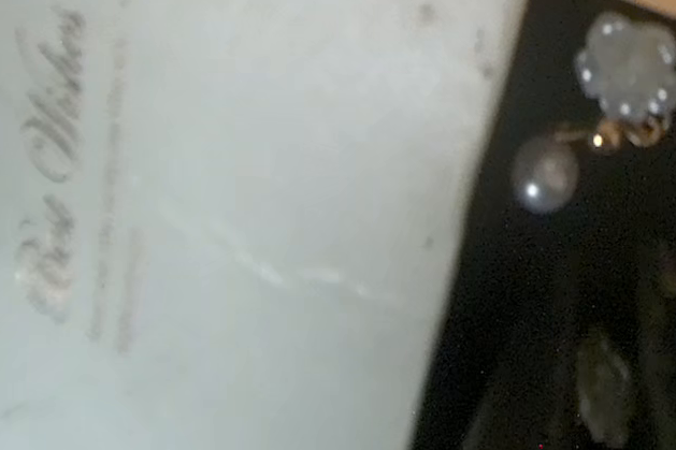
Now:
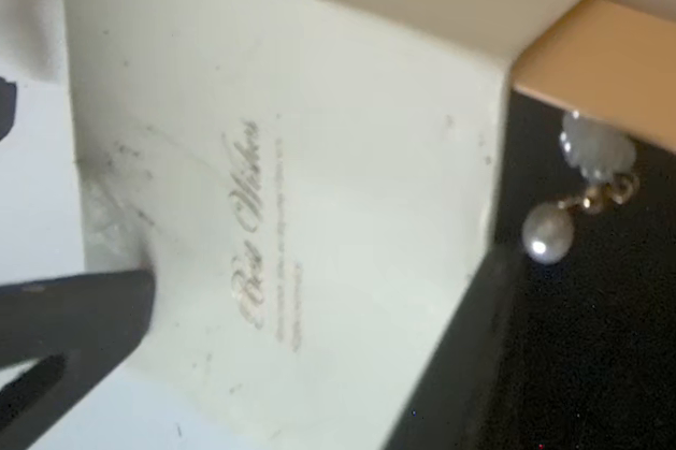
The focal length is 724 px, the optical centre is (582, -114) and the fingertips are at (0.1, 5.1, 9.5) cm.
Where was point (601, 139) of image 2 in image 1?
[638, 67]
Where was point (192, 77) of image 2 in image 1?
out of view
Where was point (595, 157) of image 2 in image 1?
[625, 91]
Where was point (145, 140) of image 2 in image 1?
out of view
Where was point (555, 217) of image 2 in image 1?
[554, 154]
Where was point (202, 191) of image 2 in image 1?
out of view
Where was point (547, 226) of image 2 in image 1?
[545, 165]
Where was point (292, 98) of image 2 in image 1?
out of view
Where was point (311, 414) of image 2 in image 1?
[140, 441]
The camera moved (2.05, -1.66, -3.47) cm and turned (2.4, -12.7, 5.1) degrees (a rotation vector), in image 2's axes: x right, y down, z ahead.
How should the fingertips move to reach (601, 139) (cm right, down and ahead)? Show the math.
In image 1: (638, 67)
Lens distortion: small
Without the rotation = (638, 67) rotated by (-2.4, 12.7, -5.1) degrees = (825, 95)
Shift in x = 825 - 601 = 224 px
Pixels from centre = 825 - 582 = 243 px
Depth = (focal length * move right - pixels from centre * move ahead) / shift = (724 * 2.05 - 243 * (-3.47)) / 224 = (1484.2 - (-843.21)) / 224 = 2327.41 / 224 = 10.4 cm
Right of the camera ~ 0.3 cm
Down from the camera ~ 3.4 cm
From the fingertips = (right, down, depth) - fingertips = (0.3, 3.4, 10.4) - (0.1, 5.1, 9.5) = (0.2, -1.7, 0.9) cm
Between the fingers? no
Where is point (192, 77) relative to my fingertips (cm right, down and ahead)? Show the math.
In image 1: out of view, so can't triangulate
Depth ~ 12.2 cm
Right of the camera ~ -6.6 cm
Down from the camera ~ 3.0 cm
From the fingertips = (right, down, depth) - fingertips = (-6.6, 3.0, 12.2) - (0.1, 5.1, 9.5) = (-6.7, -2.1, 2.7) cm
Between the fingers? no
